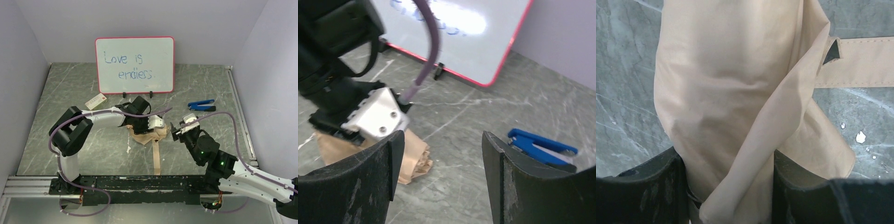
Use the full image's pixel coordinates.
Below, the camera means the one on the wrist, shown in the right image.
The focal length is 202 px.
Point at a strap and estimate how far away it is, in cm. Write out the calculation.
Position in the image: (879, 60)
Endpoints: (874, 37), (874, 86)
Apparent size = 86 - 37 = 49 px
Real size ≈ 3.0 cm
Distance from the camera = focal length × real size / apparent size = 202 × 3.0 / 49 = 12.4 cm
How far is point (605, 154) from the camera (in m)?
0.182
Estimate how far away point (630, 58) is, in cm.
15.1
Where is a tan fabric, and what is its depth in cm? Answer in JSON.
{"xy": [726, 107], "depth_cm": 9.1}
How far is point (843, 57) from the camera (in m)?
0.128
